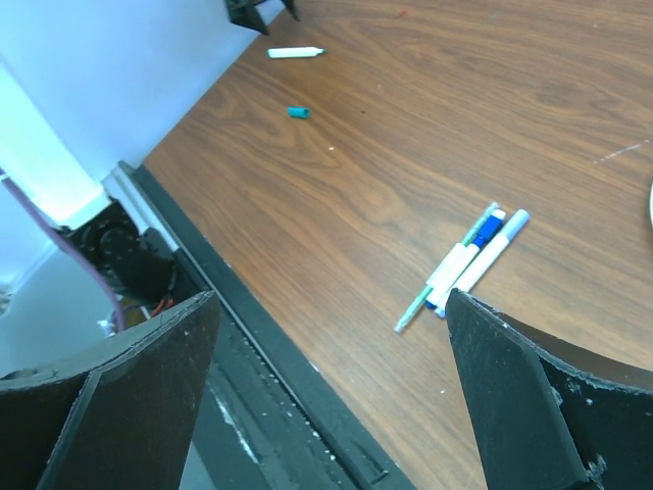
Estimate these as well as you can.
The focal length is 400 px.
Operator: From the camera's angle, does the small green pen cap @ [302, 112] head right if it's pushed away from the blue cap @ [520, 218]?
Robot: no
Operator: From the viewpoint of someone looking back toward the camera, is the small green pen cap @ [302, 112] right of the blue cap @ [520, 218]?
Robot: yes
Operator: In a depth image where larger numbers mean farther from the camera, which would have the smaller value, the small green pen cap @ [302, 112] or the blue cap @ [520, 218]?
Robot: the blue cap
